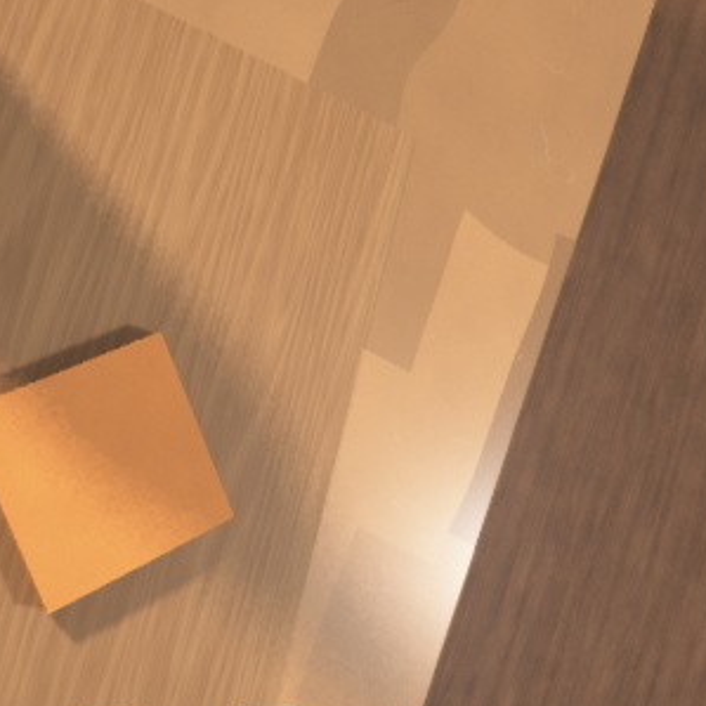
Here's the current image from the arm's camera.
In this photo, does the tile located at x=97, y=468 lie less than 0.6 metres from the point the shot was taken from? (yes/no)
=> Yes.
please estimate depth for point x=31, y=386
Tell me briefly.
=> Around 0.241 metres.
Is point x=43, y=643 at a shallower depth than point x=298, y=591? (yes/no)
=> Yes.
distance from camera to point x=67, y=208? Tell me briefly.
=> I'd estimate 0.256 metres.
Tell me how far into the scene point x=494, y=556 sits, measured from the camera. Tell me briefly.
=> Point x=494, y=556 sits about 1.300 metres away.
